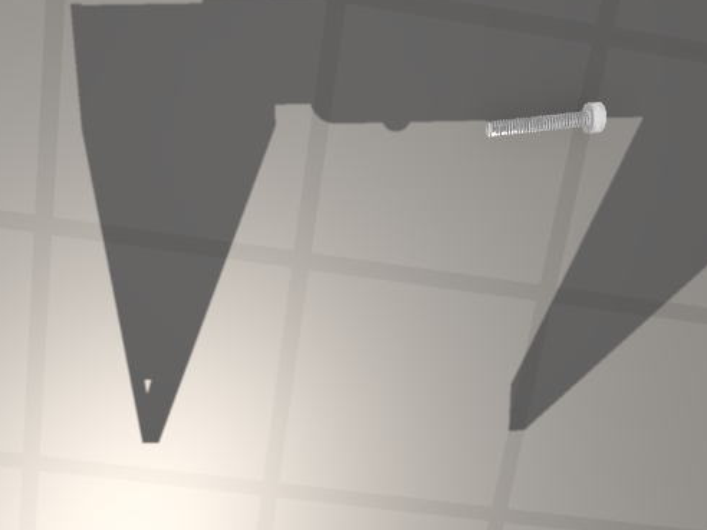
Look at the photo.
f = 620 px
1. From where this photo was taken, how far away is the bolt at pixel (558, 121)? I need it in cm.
11.9 centimeters or so.
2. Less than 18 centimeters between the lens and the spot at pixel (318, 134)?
yes
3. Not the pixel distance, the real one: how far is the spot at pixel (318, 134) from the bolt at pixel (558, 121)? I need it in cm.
Around 4.6 centimeters.
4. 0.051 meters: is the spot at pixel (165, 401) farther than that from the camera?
yes
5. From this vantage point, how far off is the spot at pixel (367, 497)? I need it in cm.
Around 13.5 centimeters.
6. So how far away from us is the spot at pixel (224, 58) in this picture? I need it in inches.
Close to 4.6 inches.
